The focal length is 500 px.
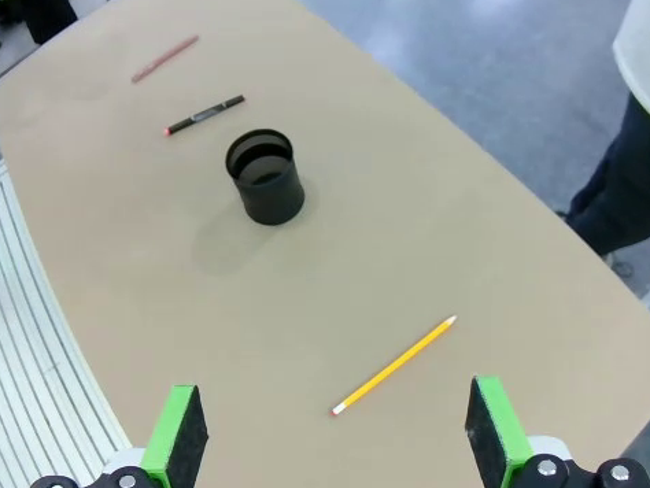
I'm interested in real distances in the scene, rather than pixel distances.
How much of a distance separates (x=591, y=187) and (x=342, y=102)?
100.5 centimetres

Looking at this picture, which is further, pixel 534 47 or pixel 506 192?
pixel 534 47

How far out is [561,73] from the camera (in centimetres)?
190.3

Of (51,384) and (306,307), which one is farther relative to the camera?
(51,384)

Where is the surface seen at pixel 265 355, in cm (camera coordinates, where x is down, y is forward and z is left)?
(13.1, 57.1, 7.0)

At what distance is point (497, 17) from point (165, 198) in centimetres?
201.0

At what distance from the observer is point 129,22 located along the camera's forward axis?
0.878 metres

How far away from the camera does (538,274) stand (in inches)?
22.63

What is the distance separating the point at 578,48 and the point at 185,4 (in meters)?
1.846

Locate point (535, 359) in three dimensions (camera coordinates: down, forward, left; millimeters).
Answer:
(134, 532, -244)

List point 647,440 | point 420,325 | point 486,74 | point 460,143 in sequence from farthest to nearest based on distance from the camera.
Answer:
point 486,74 → point 647,440 → point 460,143 → point 420,325

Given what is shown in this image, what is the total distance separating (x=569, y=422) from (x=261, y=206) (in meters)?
0.446

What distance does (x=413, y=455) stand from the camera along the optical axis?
19.80 inches

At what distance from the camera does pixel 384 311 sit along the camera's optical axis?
57.8cm

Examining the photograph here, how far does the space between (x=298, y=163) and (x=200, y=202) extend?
0.145 meters

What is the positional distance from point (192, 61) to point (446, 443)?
2.332 ft

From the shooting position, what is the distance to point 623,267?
58.63 inches

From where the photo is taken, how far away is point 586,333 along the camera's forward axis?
1.759ft

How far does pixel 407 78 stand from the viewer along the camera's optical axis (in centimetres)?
194.8

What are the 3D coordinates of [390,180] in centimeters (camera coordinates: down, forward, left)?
(-8.5, 65.4, -8.6)

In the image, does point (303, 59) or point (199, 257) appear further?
point (303, 59)

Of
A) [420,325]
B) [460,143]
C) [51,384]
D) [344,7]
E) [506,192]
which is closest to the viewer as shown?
[420,325]

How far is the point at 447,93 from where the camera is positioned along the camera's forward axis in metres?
1.896
